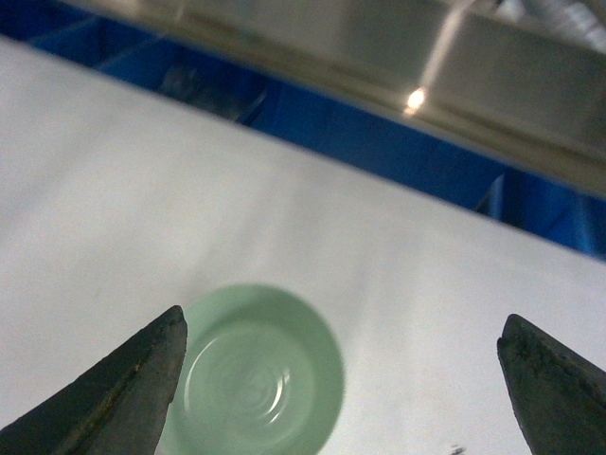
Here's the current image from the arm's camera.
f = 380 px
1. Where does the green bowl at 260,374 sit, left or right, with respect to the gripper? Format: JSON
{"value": "left"}
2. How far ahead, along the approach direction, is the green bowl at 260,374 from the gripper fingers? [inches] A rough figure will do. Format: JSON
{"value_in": 4}
